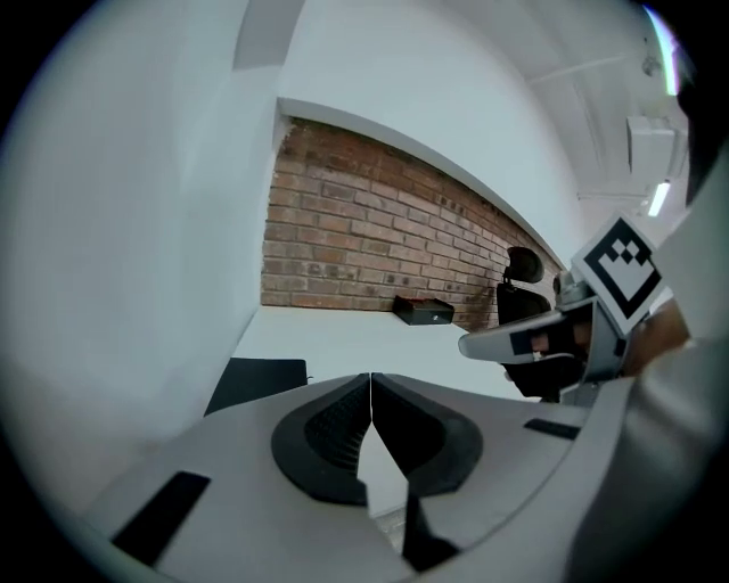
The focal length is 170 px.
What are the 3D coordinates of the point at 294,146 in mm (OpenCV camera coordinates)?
(-254, -504, 479)

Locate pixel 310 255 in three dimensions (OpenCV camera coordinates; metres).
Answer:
(-0.202, -0.120, 0.597)

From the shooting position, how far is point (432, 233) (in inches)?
30.15

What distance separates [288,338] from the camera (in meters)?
0.41

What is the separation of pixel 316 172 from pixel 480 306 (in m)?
1.19

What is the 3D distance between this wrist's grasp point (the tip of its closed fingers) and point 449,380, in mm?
343

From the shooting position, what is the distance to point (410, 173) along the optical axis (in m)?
0.66

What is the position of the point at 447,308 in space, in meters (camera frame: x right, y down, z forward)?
(0.365, 0.087, 0.739)

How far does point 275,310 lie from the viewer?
0.55m

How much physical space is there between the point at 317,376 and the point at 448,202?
2.962ft

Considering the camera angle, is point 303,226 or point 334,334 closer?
point 334,334

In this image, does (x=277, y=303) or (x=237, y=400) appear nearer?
(x=237, y=400)

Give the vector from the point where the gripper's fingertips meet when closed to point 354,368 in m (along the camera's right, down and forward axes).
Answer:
(-0.033, 0.117, 0.239)

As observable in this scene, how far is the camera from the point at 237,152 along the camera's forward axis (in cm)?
25.3

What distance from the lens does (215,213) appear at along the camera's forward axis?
245 millimetres

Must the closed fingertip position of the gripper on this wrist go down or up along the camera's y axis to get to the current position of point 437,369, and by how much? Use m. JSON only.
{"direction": "down", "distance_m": 0.148}

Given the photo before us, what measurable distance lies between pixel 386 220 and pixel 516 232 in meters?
1.15

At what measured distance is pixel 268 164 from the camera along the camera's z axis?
43.4 cm

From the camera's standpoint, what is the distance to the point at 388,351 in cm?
44.2

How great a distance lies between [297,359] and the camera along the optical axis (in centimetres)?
31.4

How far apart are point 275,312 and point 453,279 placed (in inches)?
34.01

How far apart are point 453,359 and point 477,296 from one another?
73.6 centimetres

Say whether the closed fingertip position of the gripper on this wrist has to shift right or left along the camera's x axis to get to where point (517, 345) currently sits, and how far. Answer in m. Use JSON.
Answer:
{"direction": "right", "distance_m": 0.113}

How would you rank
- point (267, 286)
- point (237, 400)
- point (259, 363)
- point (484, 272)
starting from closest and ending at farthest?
1. point (237, 400)
2. point (259, 363)
3. point (267, 286)
4. point (484, 272)

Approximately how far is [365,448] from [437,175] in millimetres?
976

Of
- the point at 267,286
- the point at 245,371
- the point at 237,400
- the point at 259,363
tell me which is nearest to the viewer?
the point at 237,400

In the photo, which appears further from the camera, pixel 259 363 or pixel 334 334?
pixel 334 334
